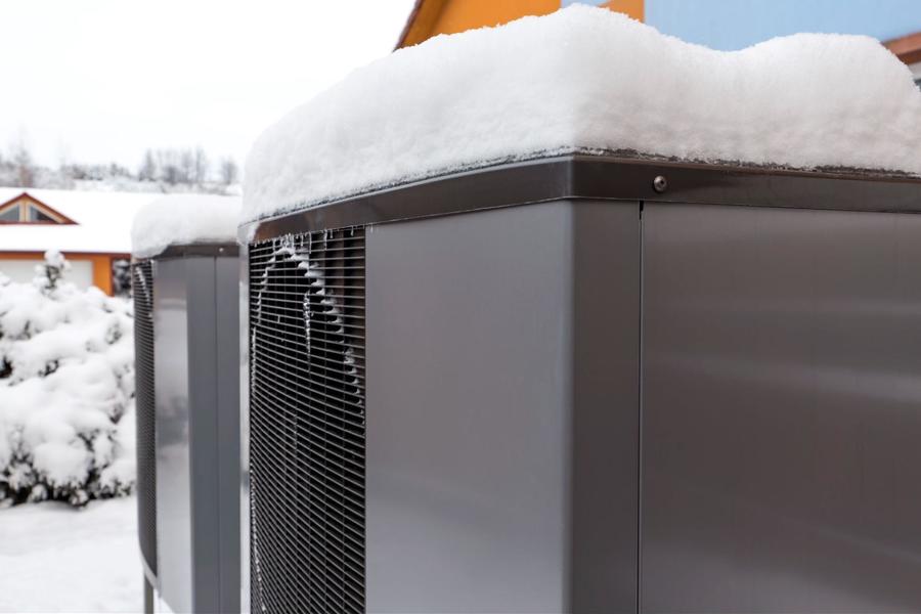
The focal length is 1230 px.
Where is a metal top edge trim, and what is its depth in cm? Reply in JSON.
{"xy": [193, 251], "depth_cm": 343.6}
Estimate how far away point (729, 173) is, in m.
1.98
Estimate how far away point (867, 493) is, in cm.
210.7
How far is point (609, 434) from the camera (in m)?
1.92
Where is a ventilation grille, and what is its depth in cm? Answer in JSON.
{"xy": [144, 410], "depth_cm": 400.1}
